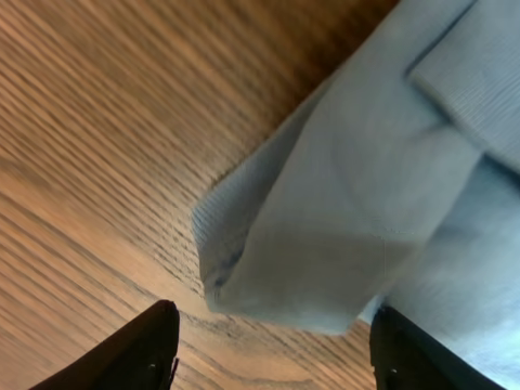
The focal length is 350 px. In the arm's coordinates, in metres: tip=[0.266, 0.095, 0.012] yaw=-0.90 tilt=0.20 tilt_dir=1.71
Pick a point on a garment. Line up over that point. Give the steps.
Garment: pixel (445, 256)
Going straight down, the gripper lands at: (285, 277)
Gap right in the image ~ 0.045 m
Gap up in the image ~ 0.015 m
Image right, in the arm's axes = (cos(yaw), sin(yaw)) = (cos(-0.90), sin(-0.90)) = (0.622, -0.783)
Image up, in the arm's axes = (-sin(yaw), cos(yaw)) = (0.783, 0.622)
Move = gap right * image right + gap up * image up = 0.045 * (0.622, -0.783) + 0.015 * (0.783, 0.622) = (0.040, -0.026) m
Goal = tip + move = (0.266, 0.095) + (0.040, -0.026) = (0.306, 0.069) m
Length of the move = sqrt(0.040**2 + (-0.026)**2) = 0.048 m
Already lined up (within 0.02 m)? 0.048 >= 0.02, so no
